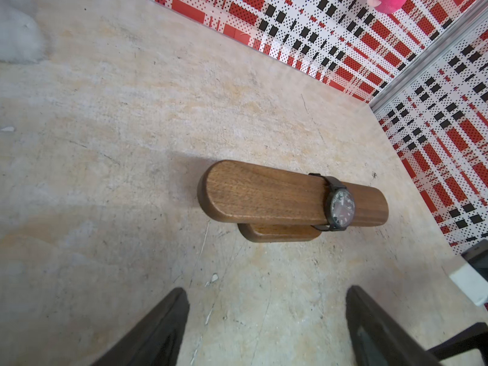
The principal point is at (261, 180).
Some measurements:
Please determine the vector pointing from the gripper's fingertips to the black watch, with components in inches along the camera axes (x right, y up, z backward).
3.2, 1.0, -5.0
